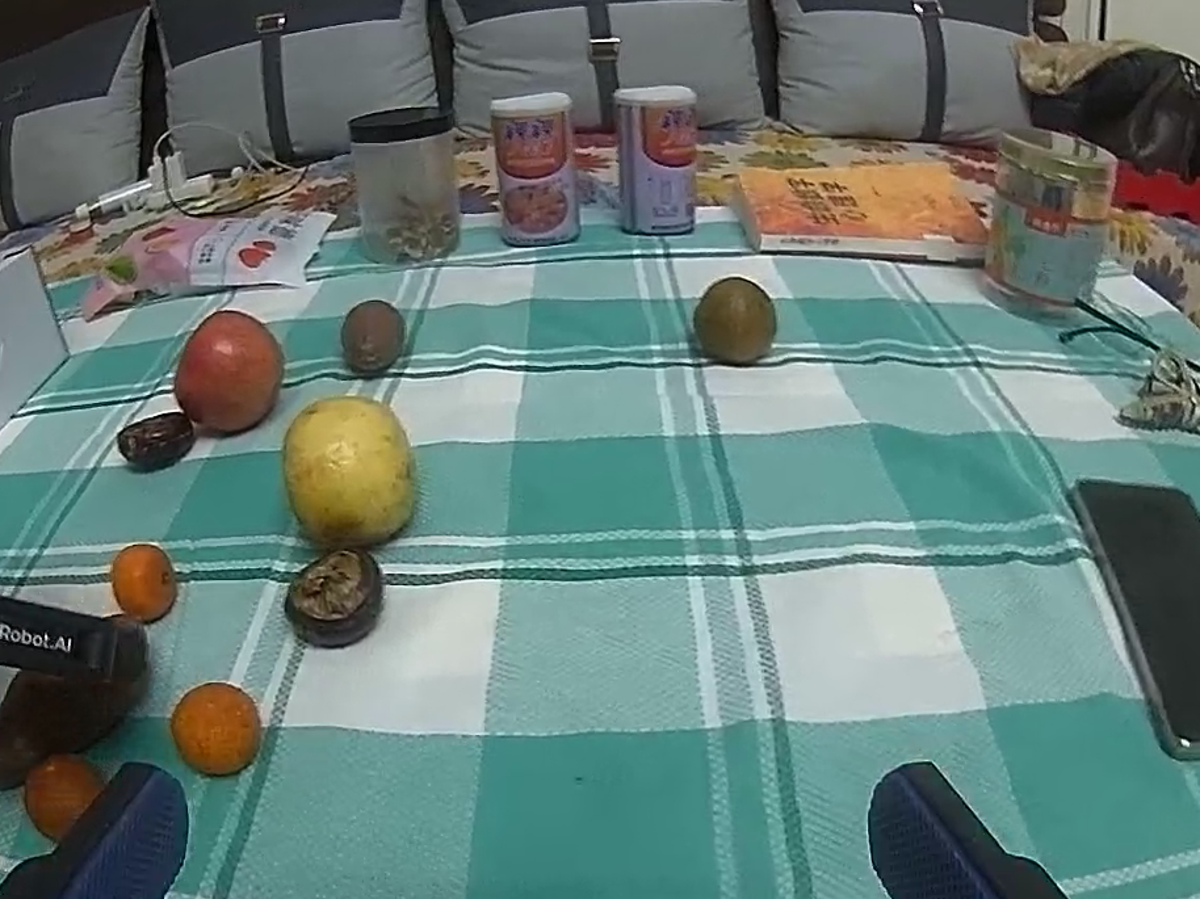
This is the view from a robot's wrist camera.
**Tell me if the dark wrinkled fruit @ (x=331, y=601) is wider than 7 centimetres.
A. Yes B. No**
B

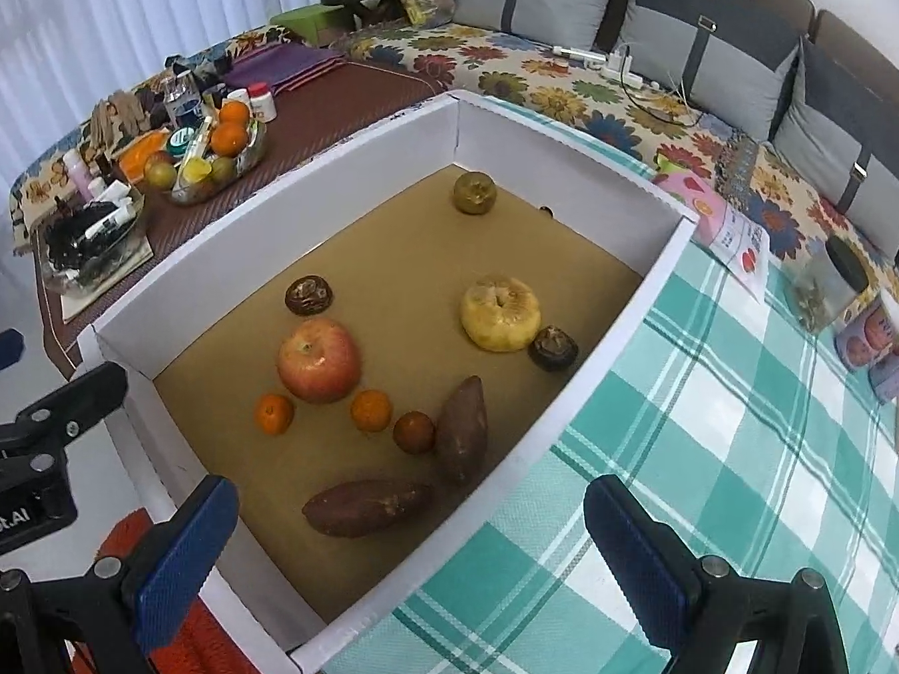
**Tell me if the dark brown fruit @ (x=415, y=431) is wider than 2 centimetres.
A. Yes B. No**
A

